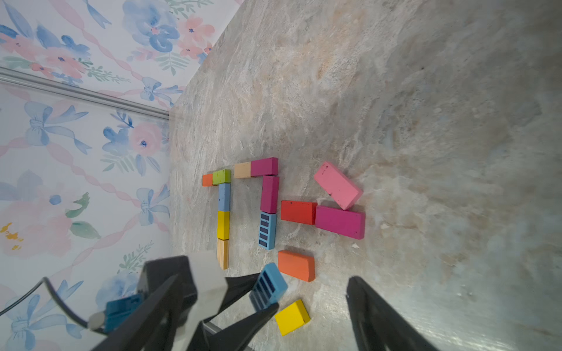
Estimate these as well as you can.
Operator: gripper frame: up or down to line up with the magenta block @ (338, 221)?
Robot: down
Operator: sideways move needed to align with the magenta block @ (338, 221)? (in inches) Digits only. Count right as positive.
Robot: +3.5
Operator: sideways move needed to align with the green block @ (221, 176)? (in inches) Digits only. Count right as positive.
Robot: -4.6
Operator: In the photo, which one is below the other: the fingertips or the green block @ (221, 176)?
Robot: the fingertips
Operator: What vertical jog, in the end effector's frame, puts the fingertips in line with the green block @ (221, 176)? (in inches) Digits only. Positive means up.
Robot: -4.9
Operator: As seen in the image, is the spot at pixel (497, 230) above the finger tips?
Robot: yes
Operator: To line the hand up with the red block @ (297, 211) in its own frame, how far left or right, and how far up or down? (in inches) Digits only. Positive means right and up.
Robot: (+1.6, -3.6)
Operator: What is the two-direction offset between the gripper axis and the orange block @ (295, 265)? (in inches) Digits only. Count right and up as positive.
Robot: (+1.5, -6.3)
